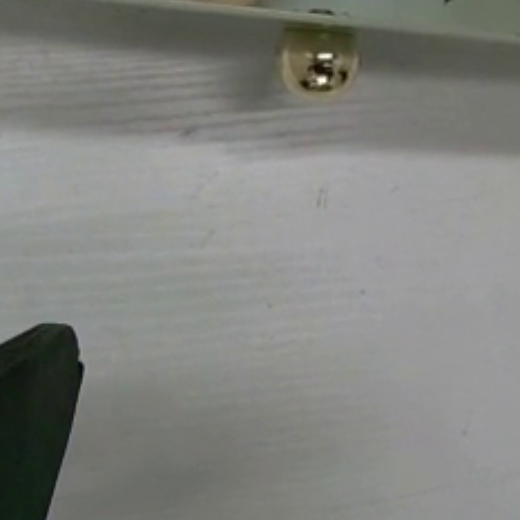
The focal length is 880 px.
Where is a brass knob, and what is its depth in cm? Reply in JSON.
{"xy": [320, 61], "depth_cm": 22.8}
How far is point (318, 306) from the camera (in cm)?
29.7
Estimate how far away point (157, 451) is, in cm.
28.7
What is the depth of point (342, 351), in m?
0.301
